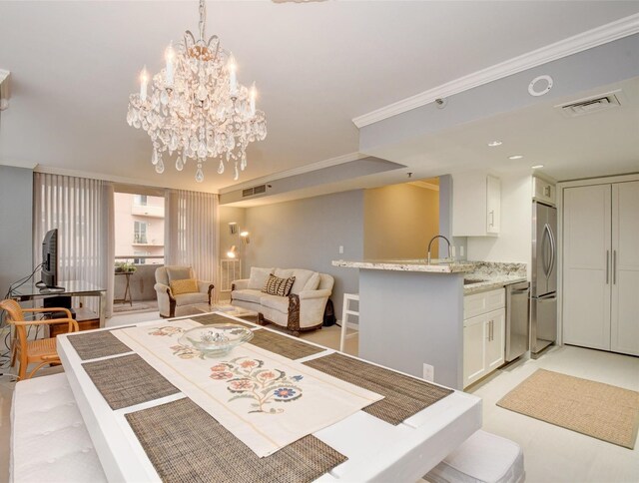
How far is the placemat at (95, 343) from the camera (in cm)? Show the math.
Opposite edges: (67, 336), (130, 350)
True size ~ 33.9 cm
Size in the image = sqrt((130 - 67)**2 + (350 - 336)**2) = 65 px
Focal length ~ 340 px
Distance from the camera = focal length * true size / size in the image = 340 * 33.9 / 65 = 177.3 cm
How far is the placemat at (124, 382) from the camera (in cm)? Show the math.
Opposite edges: (82, 365), (179, 391)
True size ~ 38.2 cm
Size in the image = sqrt((179 - 82)**2 + (391 - 365)**2) = 100 px
Distance from the camera = focal length * true size / size in the image = 340 * 38.2 / 100 = 129.9 cm
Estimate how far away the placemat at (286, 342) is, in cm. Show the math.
Opposite edges: (253, 332), (318, 353)
True size ~ 35.0 cm
Size in the image = sqrt((318 - 253)**2 + (353 - 332)**2) = 68 px
Distance from the camera = focal length * true size / size in the image = 340 * 35.0 / 68 = 175.0 cm
